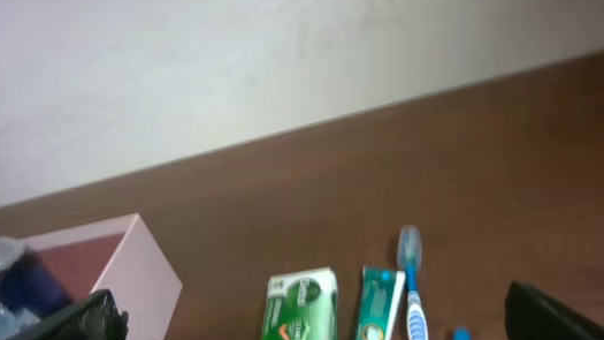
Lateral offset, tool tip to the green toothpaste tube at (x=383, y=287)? right 2.6 in
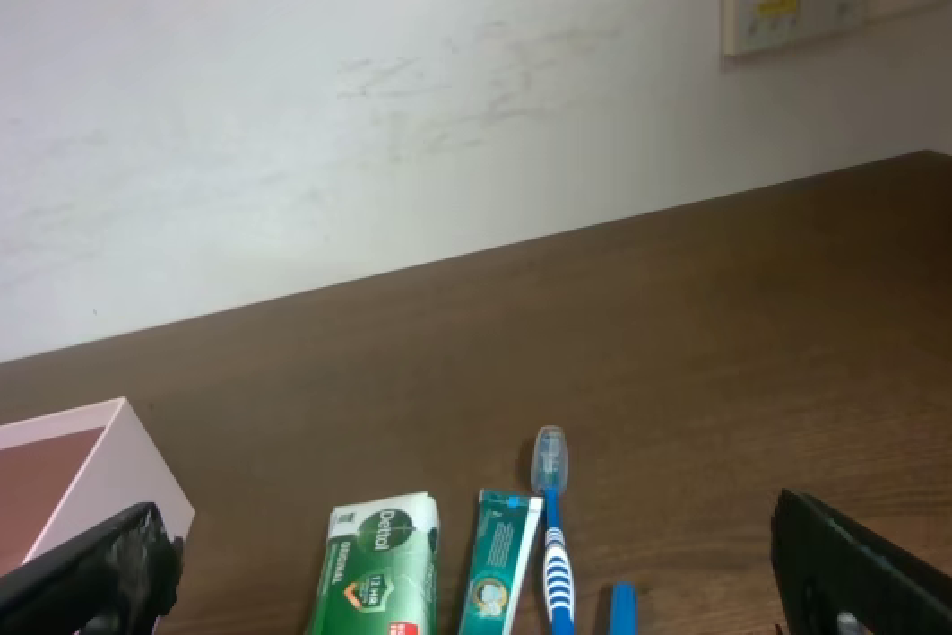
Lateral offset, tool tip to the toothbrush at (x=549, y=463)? right 2.1 in
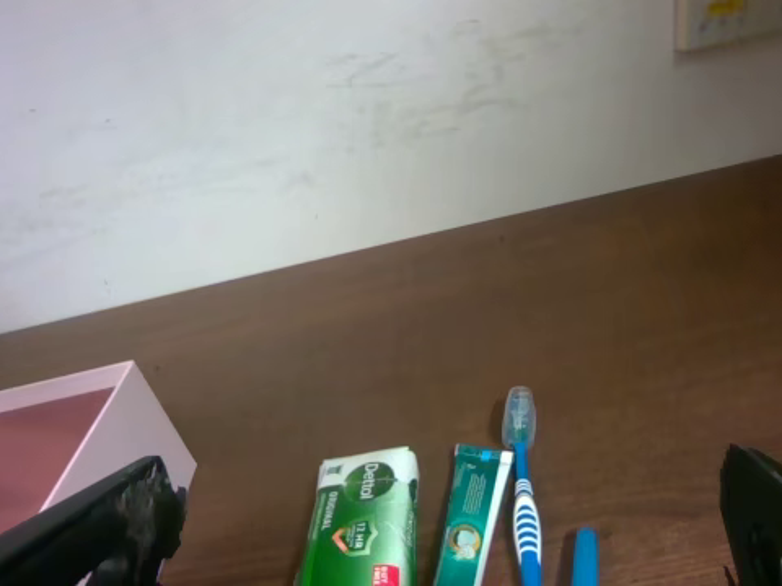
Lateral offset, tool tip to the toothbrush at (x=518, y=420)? right 2.1 in
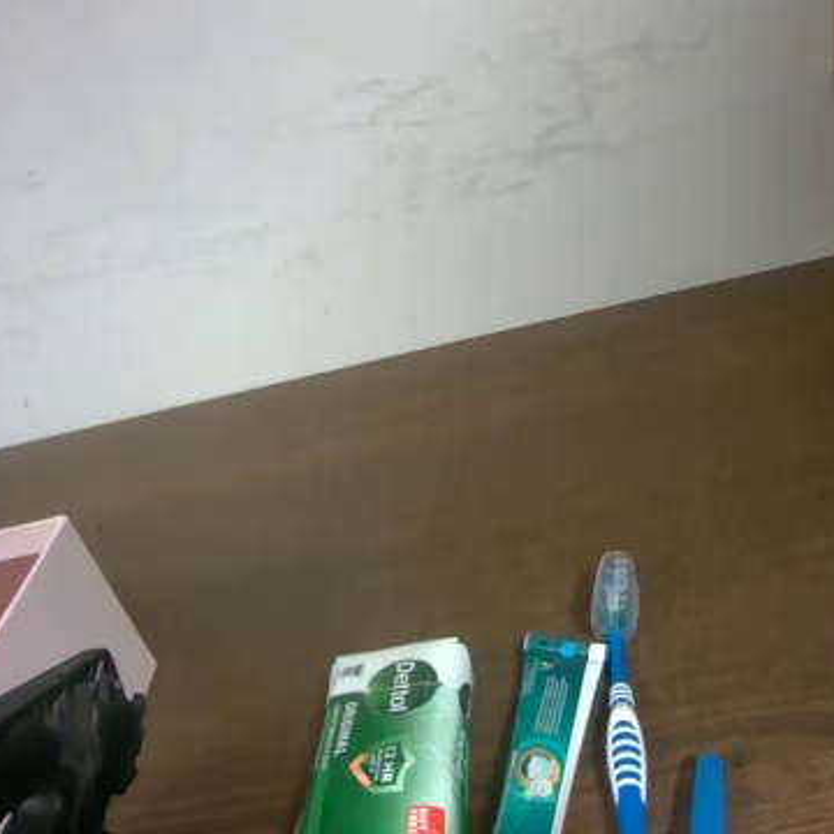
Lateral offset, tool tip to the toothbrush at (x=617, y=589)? right 2.1 in
